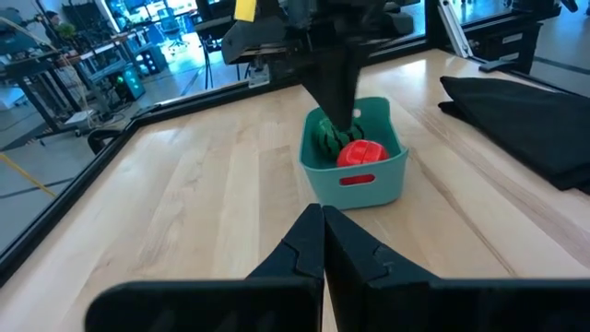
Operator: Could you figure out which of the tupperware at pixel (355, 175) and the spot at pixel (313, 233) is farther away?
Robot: The tupperware at pixel (355, 175)
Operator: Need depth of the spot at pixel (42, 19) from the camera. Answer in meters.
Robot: 3.511 meters
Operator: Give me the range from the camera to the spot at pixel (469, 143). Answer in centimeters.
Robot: 34.8 centimeters
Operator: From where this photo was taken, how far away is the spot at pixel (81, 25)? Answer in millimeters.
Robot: 3762 millimeters
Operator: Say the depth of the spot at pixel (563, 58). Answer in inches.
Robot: 96.2 inches
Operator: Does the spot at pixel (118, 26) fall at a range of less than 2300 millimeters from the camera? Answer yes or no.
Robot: No
